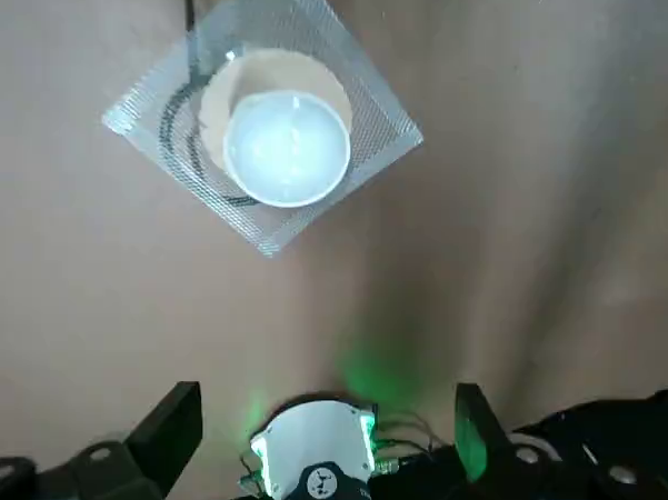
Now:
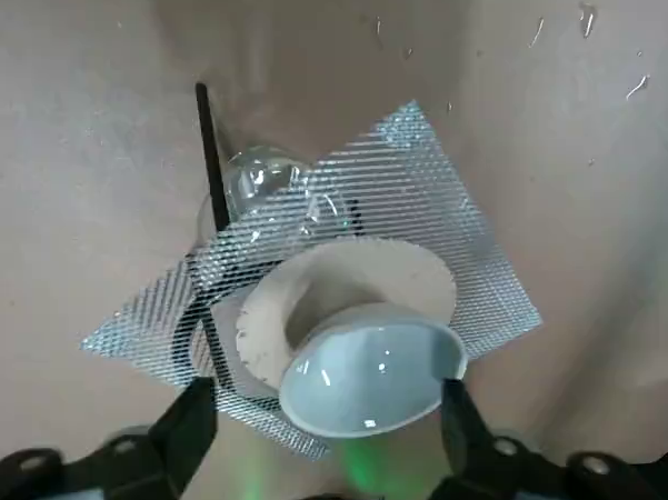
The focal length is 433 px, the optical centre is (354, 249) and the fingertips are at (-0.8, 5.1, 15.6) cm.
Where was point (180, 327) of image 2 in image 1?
[163, 117]
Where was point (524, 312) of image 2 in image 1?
[405, 127]
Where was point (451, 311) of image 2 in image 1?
[349, 120]
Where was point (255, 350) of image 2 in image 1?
[214, 141]
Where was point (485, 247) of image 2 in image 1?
[354, 53]
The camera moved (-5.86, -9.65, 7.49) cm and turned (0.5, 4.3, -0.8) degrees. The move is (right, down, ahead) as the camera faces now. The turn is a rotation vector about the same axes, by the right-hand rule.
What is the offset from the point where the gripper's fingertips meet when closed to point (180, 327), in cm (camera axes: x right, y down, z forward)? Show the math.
Match in image 1: (163, 117)
Lens distortion: small
Corrected for the turn = (163, 117) rotated by (-0.5, -4.3, 0.8) degrees = (125, 113)
Disparity in y = 113 − 327 = -214 px
Pixels from centre = 113 − 249 = -136 px
Depth = (focal length × move down − pixels from centre × move ahead) / disparity = (433 × (-9.65) − (-136) × 7.49) / (-214) = (-4178.45 − (-1018.64)) / (-214) = -3159.81 / (-214) = 14.8 cm
Right of the camera = (x − centre x) × depth / focal length = (180 − 354) × 14.8 / 433 = -5.9 cm
Down from the camera = (y − centre y) × depth / focal length = (327 − 249) × 14.8 / 433 = 2.7 cm
Offset = (right, down, depth) − fingertips = (-5.9, 2.7, 14.8) − (-0.8, 5.1, 15.6) = (-5.1, -2.4, -0.8) cm
Is that point where the fingertips would close? no
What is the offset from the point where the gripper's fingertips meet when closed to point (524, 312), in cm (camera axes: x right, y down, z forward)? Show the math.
Match in image 1: (405, 127)
Lens distortion: small
Corrected for the turn = (405, 127) rotated by (-0.5, -4.3, 0.8) degrees = (374, 132)
Disparity in y = 132 − 312 = -180 px
Pixels from centre = 132 − 249 = -117 px
Depth = (focal length × move down − pixels from centre × move ahead) / disparity = (433 × (-9.65) − (-117) × 7.49) / (-180) = (-4178.45 − (-876.33)) / (-180) = -3302.12 / (-180) = 18.3 cm
Right of the camera = (x − centre x) × depth / focal length = (524 − 354) × 18.3 / 433 = 7.2 cm
Down from the camera = (y − centre y) × depth / focal length = (312 − 249) × 18.3 / 433 = 2.7 cm
Offset = (right, down, depth) − fingertips = (7.2, 2.7, 18.3) − (-0.8, 5.1, 15.6) = (8.0, -2.4, 2.7) cm
Is that point where the fingertips would close? no
